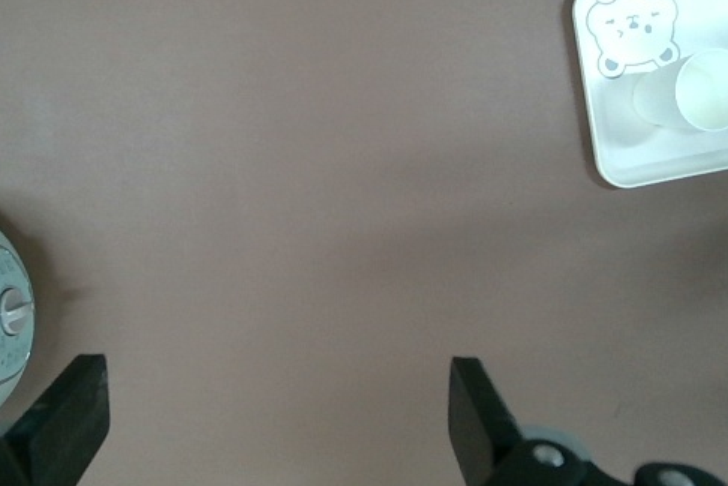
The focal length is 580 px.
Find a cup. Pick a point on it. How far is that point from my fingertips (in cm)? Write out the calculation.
Where the fingertips would meet: pixel (278, 388), depth ≈ 16.4 cm
Cup: pixel (701, 93), depth ≈ 54.7 cm
Forward = object depth - fingertip depth = 54.7 - 16.4 = 38.3 cm
Right of the fingertips ≈ 37.8 cm
Down from the fingertips ≈ -13.3 cm
Straight-line distance = √(forward² + right² + down²) = √(38.3² + 37.8² + (-13.3)²) = 55.4 cm
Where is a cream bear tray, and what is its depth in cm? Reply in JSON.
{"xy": [637, 23], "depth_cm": 61.3}
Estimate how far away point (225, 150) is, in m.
0.592
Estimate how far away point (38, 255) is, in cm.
58.3
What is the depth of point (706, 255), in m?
0.627
